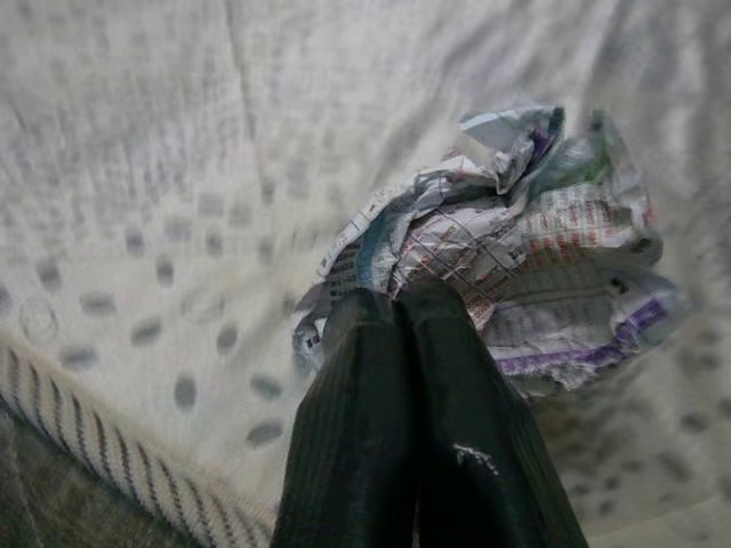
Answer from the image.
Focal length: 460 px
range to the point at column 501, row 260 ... 11.2 cm
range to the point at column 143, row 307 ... 12.6 cm
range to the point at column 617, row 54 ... 31.5 cm
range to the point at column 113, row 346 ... 11.8 cm
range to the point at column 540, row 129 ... 11.2 cm
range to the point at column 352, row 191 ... 17.1 cm
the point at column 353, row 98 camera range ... 21.2 cm
